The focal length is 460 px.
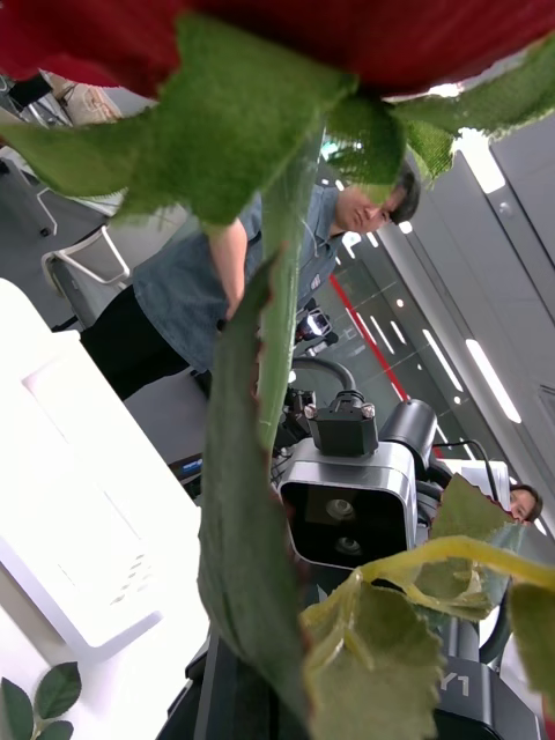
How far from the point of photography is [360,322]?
17.612 feet

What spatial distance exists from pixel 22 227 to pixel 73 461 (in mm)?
2588

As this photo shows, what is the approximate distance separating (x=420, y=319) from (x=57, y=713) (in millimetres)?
5308

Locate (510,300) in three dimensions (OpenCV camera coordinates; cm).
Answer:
(188.9, -56.4, 361.9)

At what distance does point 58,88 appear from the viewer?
2.137 meters

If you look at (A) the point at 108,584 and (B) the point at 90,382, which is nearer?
(A) the point at 108,584

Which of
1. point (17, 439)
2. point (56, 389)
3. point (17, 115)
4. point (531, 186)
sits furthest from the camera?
point (531, 186)

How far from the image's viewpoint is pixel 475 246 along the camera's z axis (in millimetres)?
3692

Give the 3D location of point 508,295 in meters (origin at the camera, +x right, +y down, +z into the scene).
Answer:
(1.860, -0.598, 3.598)

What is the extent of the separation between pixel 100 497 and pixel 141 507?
0.219 ft

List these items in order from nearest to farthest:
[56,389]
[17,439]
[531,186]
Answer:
[17,439] < [56,389] < [531,186]

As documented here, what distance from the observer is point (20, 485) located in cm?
57.4

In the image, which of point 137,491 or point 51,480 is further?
point 137,491

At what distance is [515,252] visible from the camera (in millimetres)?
3242

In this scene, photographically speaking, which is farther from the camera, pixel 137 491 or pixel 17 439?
pixel 137 491

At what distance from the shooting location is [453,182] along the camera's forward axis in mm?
3495

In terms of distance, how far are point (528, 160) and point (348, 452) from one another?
3.161 m

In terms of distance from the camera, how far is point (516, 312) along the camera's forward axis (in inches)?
142.47

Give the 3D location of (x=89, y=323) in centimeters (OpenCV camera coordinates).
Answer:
(-77.0, -19.6, 187.9)

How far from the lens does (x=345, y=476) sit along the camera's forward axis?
141 mm

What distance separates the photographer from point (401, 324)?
5.336 metres

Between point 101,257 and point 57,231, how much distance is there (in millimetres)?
1614

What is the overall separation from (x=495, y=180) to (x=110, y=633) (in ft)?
11.035
